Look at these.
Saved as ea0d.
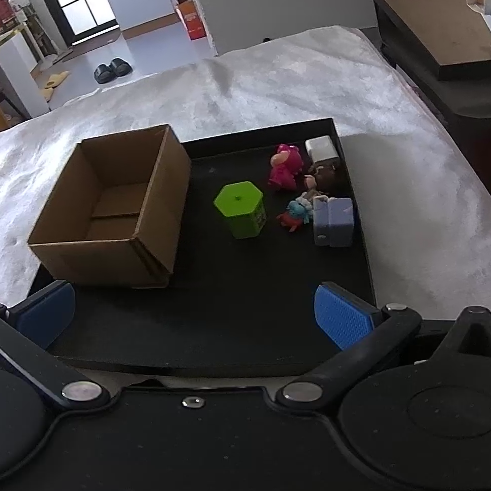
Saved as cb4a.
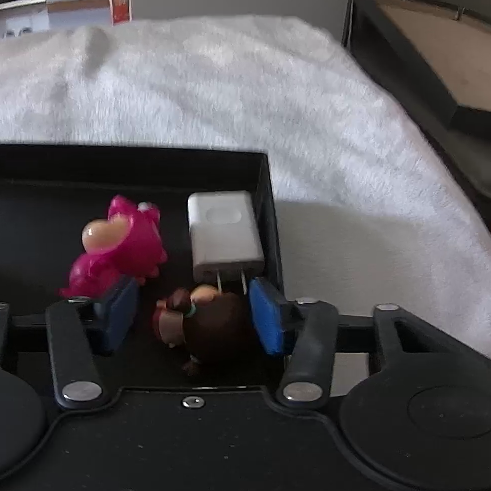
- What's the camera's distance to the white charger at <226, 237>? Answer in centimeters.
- About 17.8cm.
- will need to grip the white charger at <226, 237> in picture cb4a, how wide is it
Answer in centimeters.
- About 3.3cm.
